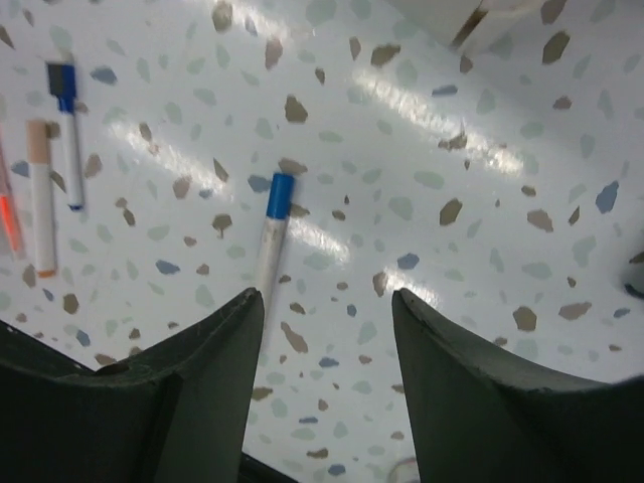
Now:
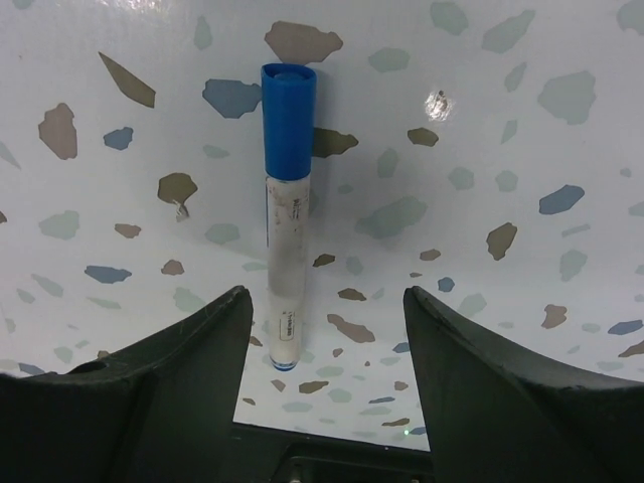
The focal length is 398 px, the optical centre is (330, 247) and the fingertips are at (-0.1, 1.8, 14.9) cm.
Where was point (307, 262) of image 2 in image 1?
[275, 279]
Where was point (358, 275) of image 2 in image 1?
[302, 293]
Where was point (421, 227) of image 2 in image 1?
[338, 266]
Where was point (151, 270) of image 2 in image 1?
[191, 269]
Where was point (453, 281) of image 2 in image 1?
[356, 308]
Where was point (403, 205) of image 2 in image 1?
[329, 251]
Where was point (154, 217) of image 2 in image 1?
[205, 236]
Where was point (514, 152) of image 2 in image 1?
[381, 230]
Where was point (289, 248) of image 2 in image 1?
[267, 257]
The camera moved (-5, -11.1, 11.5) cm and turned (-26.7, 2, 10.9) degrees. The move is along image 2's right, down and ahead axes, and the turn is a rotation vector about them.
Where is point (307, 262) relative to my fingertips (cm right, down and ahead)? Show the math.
In image 1: (275, 279)
Lens distortion: small
Corrected for the turn = (275, 279) rotated by (26.7, -2, -10.9) degrees = (245, 99)
Disparity in y = 99 - 262 = -163 px
Pixels from centre = 99 - 247 = -148 px
Depth = (focal length · move down - pixels from centre · move ahead) / disparity = (398 · (-11.1) - (-148) · 11.5) / (-163) = (-4417.8 - (-1702)) / (-163) = -2715.8 / (-163) = 16.7 cm
Right of the camera = (x - centre x) · depth / focal length = (307 - 330) · 16.7 / 398 = -1.0 cm
Down from the camera = (y - centre y) · depth / focal length = (262 - 247) · 16.7 / 398 = 0.6 cm
From the fingertips = (right, down, depth) - fingertips = (-1.0, 0.6, 16.7) - (-0.1, 1.8, 14.9) = (-0.9, -1.2, 1.8) cm
Between the fingers? no
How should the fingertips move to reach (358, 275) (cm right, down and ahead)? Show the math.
In image 1: (302, 293)
Lens distortion: small
Corrected for the turn = (302, 293) rotated by (26.7, -2, -10.9) degrees = (277, 109)
Disparity in y = 109 - 275 = -166 px
Pixels from centre = 109 - 247 = -138 px
Depth = (focal length · move down - pixels from centre · move ahead) / disparity = (398 · (-11.1) - (-138) · 11.5) / (-166) = (-4417.8 - (-1587)) / (-166) = -2830.8 / (-166) = 17.1 cm
Right of the camera = (x - centre x) · depth / focal length = (358 - 330) · 17.1 / 398 = 1.2 cm
Down from the camera = (y - centre y) · depth / focal length = (275 - 247) · 17.1 / 398 = 1.2 cm
From the fingertips = (right, down, depth) - fingertips = (1.2, 1.2, 17.1) - (-0.1, 1.8, 14.9) = (1.3, -0.6, 2.2) cm
Between the fingers? no
